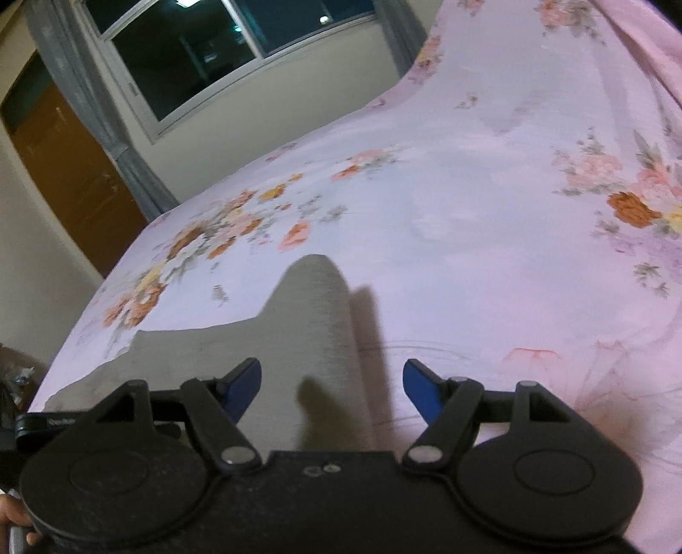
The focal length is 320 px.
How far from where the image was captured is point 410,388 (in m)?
0.124

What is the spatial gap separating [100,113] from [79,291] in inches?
59.57

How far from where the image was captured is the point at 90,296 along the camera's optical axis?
7.149 feet

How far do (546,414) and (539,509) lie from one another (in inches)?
1.66

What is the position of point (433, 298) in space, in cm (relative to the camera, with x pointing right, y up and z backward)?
(8.0, -0.7, -25.3)

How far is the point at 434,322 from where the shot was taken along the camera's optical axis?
0.769 feet

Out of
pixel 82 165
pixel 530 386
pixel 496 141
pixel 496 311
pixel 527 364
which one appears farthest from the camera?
pixel 82 165

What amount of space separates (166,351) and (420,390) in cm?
34.7

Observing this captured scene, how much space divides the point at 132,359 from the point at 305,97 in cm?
176.4

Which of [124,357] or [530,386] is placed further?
[124,357]

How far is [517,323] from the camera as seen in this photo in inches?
7.79

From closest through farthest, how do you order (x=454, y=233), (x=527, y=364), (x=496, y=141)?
(x=527, y=364) < (x=454, y=233) < (x=496, y=141)

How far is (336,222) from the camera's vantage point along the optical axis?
0.426 meters

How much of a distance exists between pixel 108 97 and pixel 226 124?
3.013 feet

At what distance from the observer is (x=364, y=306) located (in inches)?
11.09

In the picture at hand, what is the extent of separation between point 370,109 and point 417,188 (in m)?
0.717

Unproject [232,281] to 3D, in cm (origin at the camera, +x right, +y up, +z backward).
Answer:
(-14.9, 1.1, -44.1)

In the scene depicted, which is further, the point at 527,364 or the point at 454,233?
the point at 454,233

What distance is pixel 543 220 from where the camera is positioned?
25.6 centimetres

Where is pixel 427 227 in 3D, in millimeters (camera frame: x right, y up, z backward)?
(99, 67, -327)

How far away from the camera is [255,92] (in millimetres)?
1599

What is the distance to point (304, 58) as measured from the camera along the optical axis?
58.99 inches

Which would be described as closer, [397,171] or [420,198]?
[420,198]
